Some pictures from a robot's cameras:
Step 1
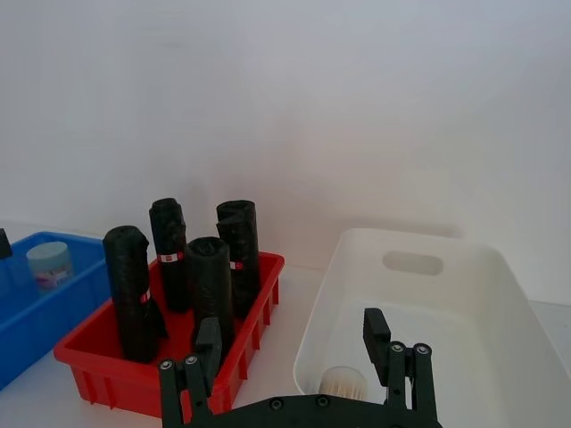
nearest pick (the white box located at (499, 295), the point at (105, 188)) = white box located at (499, 295)
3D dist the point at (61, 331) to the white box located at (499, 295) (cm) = 53
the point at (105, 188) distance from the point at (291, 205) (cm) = 37
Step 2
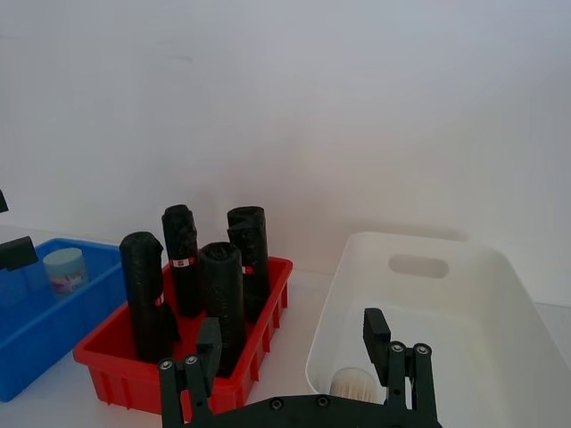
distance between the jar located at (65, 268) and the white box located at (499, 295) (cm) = 57
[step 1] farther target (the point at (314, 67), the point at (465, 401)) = point at (314, 67)
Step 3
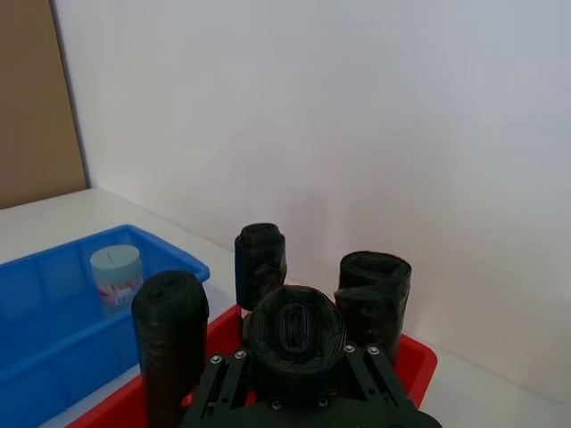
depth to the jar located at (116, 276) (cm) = 37
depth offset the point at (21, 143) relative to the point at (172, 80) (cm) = 15
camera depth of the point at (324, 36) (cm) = 36
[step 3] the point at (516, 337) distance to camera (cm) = 34
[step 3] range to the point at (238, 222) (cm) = 54
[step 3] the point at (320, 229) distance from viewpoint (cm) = 45
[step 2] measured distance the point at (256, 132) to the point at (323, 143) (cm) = 11
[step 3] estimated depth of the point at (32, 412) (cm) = 28
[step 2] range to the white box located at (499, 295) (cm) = 42
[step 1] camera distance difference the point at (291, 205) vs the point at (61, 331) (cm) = 14
